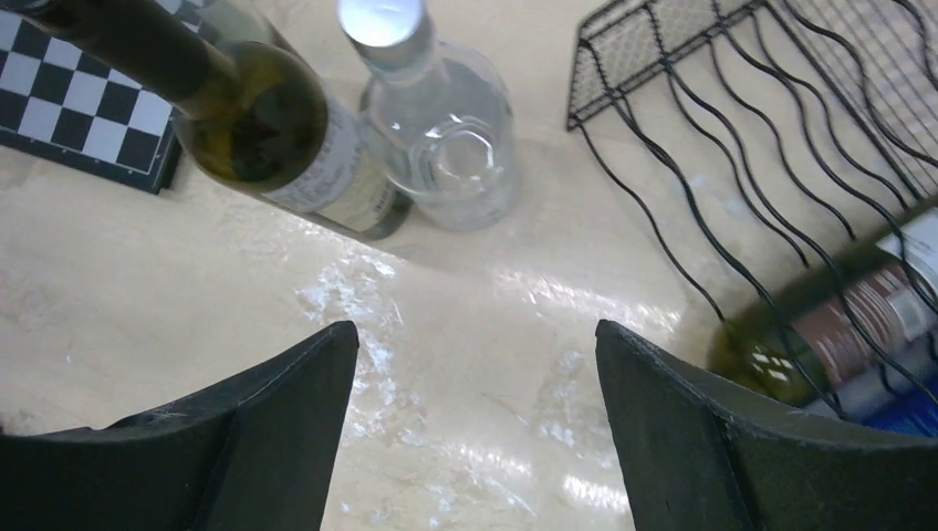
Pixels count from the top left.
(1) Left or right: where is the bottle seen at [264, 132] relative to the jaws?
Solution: left
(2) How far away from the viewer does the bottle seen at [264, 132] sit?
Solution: 22 centimetres
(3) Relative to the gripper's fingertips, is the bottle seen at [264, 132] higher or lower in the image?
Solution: higher
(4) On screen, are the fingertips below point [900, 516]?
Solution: no
